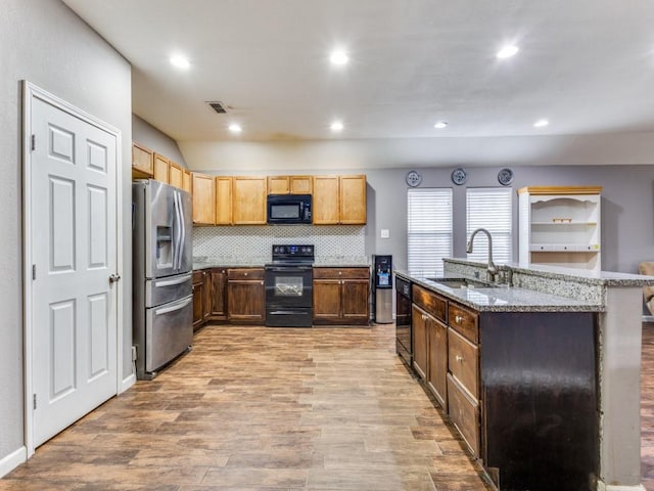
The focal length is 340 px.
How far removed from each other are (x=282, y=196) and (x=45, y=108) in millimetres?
3377

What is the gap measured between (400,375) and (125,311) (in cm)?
245

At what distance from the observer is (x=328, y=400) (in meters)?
2.61

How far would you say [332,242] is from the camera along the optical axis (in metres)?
5.63

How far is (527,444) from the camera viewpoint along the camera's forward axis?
1643 mm

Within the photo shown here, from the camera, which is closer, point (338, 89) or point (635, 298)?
point (635, 298)

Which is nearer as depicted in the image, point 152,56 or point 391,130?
point 152,56

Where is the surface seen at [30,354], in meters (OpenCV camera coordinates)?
(-1.68, 0.62, 1.91)

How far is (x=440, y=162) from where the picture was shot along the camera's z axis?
17.8 ft

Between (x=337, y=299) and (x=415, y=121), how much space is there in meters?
2.66

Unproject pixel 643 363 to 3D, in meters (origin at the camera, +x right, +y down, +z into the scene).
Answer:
(3.12, 1.16, 3.33)

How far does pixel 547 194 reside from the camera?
5.15 meters

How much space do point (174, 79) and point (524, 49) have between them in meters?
3.05

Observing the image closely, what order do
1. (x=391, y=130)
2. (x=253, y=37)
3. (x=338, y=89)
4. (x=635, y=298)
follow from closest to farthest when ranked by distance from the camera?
(x=635, y=298)
(x=253, y=37)
(x=338, y=89)
(x=391, y=130)

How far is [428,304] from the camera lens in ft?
8.43

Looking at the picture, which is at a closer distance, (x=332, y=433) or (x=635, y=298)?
(x=635, y=298)

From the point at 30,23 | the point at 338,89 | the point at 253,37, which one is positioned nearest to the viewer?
the point at 30,23

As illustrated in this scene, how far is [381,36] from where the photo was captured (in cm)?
252

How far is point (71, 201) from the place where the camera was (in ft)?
7.33

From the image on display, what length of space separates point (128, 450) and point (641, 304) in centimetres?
279

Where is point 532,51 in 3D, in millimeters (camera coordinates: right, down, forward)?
(1656, -1557, 2717)

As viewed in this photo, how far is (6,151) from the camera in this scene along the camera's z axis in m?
1.81

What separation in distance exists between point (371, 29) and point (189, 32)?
1325 mm
